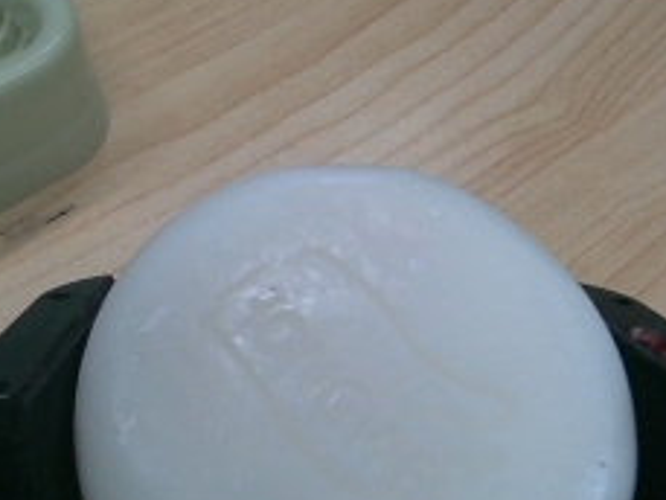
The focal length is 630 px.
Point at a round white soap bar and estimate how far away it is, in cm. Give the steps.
Location: (356, 434)
Edge pixels: (79, 399), (629, 399)
Apparent span = 629 - 79 = 550 px
Actual span ≈ 6.1 cm
Distance from the camera = focal length × actual span / apparent span = 630 × 6.1 / 550 = 7.0 cm
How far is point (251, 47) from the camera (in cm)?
18.4
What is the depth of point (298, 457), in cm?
6.4
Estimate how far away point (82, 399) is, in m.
0.072
